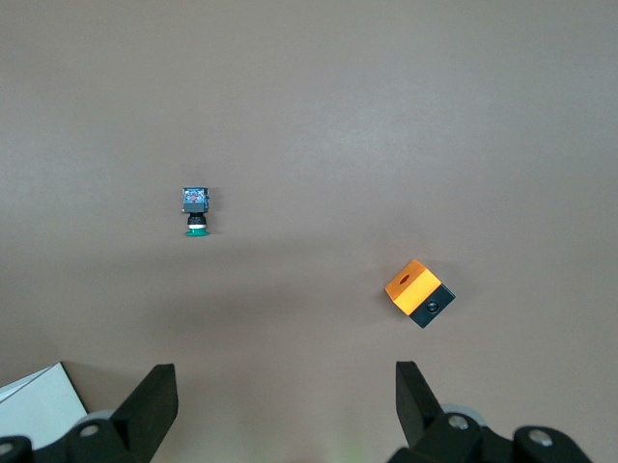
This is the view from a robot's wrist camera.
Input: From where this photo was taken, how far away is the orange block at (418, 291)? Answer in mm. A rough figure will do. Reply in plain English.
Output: The depth is 560 mm.
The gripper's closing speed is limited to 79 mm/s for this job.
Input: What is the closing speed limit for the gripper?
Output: 79 mm/s
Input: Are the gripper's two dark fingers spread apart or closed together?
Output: They are spread apart, with a wide gap between them.
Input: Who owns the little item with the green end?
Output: The photo doesn't show who owns it, so I can't tell.
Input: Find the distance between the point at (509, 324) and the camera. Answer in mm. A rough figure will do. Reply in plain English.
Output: Close to 641 mm.
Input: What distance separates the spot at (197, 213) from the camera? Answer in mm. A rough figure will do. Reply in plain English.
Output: Its depth is about 596 mm.
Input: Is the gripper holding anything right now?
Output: No, there is nothing between its fingers.
